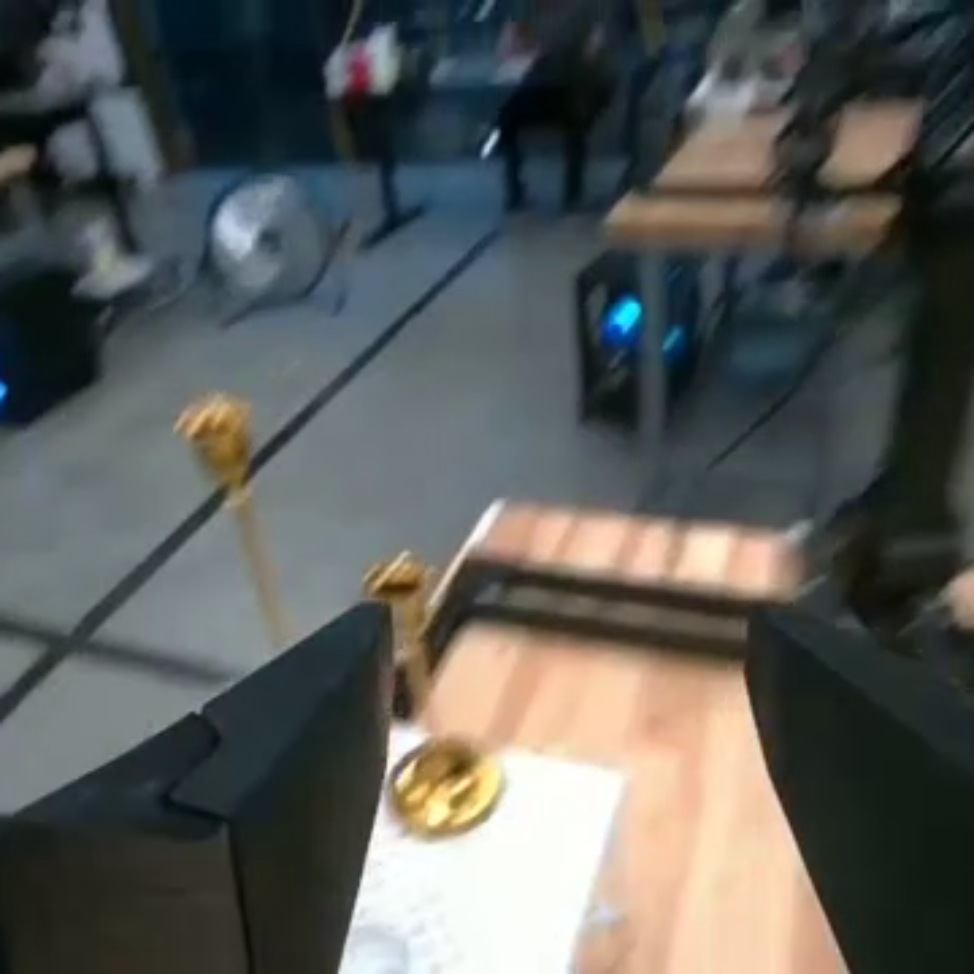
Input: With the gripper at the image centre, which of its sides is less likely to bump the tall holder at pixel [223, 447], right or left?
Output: Right
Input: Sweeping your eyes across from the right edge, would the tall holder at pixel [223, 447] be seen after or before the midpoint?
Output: After
